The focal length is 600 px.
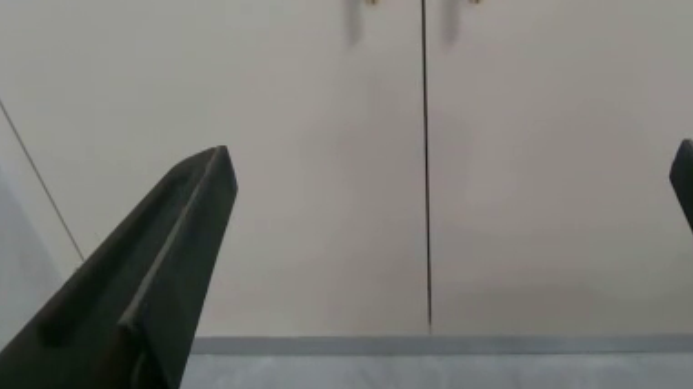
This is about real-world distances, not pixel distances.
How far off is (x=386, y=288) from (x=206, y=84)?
30.8 centimetres

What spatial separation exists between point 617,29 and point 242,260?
45.0 cm

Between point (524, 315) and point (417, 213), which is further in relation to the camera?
point (524, 315)

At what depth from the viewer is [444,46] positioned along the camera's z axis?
496 millimetres

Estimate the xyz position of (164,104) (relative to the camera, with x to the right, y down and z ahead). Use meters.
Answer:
(-0.163, -0.082, 0.560)

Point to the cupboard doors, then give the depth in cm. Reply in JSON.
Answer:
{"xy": [597, 91], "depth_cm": 50.4}

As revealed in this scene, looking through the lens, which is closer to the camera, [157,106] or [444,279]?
[157,106]

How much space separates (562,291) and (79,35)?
55.6cm

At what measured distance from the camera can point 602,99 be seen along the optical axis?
0.509 m

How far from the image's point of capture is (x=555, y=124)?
531 mm

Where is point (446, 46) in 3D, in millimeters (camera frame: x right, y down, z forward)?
(85, -125, 495)

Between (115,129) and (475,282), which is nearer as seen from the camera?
(115,129)

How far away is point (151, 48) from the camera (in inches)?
20.69

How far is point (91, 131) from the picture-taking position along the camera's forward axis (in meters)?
0.587

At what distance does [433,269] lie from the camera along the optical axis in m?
0.670

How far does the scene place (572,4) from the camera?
459mm

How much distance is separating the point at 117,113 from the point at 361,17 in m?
0.247

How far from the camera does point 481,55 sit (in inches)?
19.54
